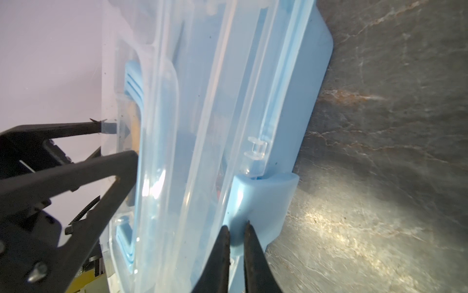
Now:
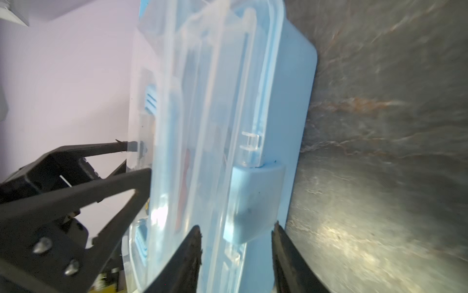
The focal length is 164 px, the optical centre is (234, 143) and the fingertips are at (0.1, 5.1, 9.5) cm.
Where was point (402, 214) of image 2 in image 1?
[371, 200]
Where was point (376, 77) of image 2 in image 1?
[360, 70]
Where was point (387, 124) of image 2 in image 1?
[365, 117]
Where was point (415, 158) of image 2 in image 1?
[387, 150]
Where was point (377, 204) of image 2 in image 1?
[350, 191]
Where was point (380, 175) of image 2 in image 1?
[355, 165]
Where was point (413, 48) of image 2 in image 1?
[395, 44]
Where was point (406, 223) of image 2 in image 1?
[374, 208]
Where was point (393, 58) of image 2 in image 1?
[376, 52]
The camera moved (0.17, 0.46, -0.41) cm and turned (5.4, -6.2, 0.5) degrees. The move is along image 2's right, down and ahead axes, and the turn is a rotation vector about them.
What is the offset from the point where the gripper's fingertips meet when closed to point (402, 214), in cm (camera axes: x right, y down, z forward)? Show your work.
Same point in image 1: (371, 200)
Lens distortion: small
Corrected for the turn = (371, 200) rotated by (-5.4, 6.2, -0.5) degrees = (412, 224)
Shift in x = 412 - 402 = 10 px
Pixels from centre = 412 - 234 = 178 px
Depth = (focal length * move right - pixels from centre * move ahead) / shift = (164 * 0.17 - 178 * (-0.41)) / 10 = (27.88 - (-72.98)) / 10 = 100.86 / 10 = 10.1 cm
Right of the camera: about 10.4 cm
Down from the camera: about 4.1 cm
Offset = (right, down, depth) - fingertips = (10.4, 4.1, 10.1) - (0.1, 5.1, 9.5) = (10.3, -1.0, 0.6) cm
Between the fingers? no
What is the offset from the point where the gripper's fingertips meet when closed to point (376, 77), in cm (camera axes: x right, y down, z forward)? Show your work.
Same point in image 1: (360, 70)
Lens distortion: small
Corrected for the turn = (360, 70) rotated by (-5.4, 6.2, -0.5) degrees = (384, 81)
Shift in x = 384 - 376 = 8 px, too small to triangulate
Depth by eye: about 11.5 cm
Right of the camera: about 10.0 cm
Down from the camera: about -4.3 cm
Offset = (right, down, depth) - fingertips = (10.0, -4.3, 11.5) - (0.1, 5.1, 9.5) = (9.9, -9.4, 2.0) cm
Between the fingers? no
